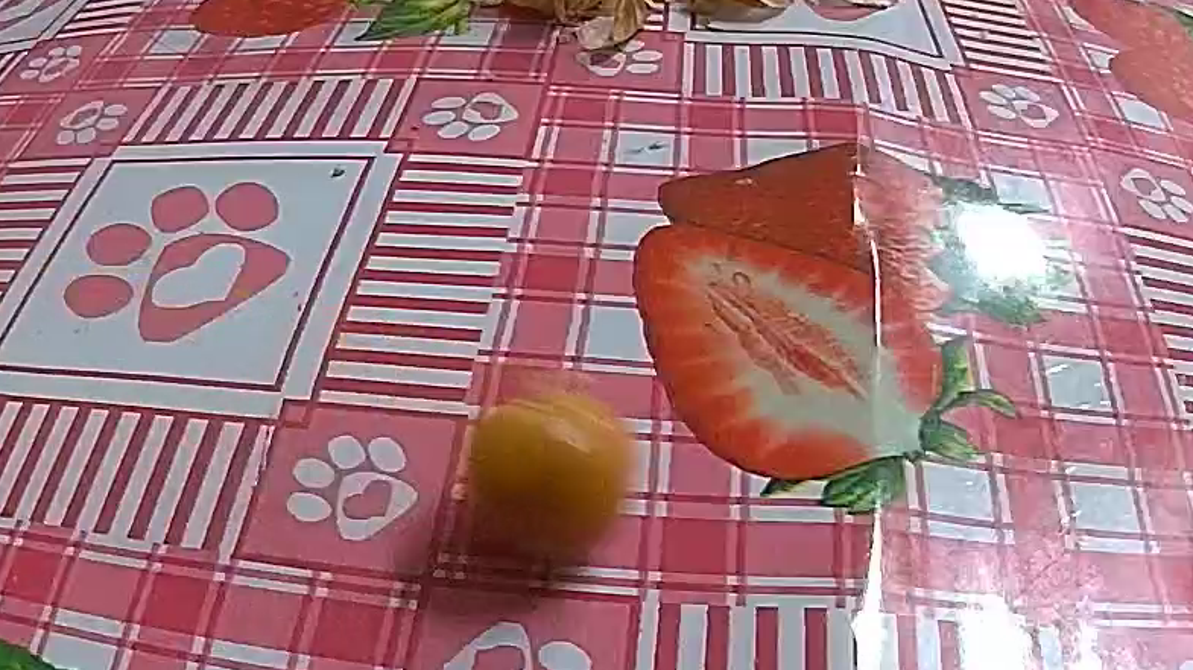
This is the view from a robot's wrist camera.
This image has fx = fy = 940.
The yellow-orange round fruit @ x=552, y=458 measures 2 centimetres across.
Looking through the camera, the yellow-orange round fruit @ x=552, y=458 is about 12 centimetres away.
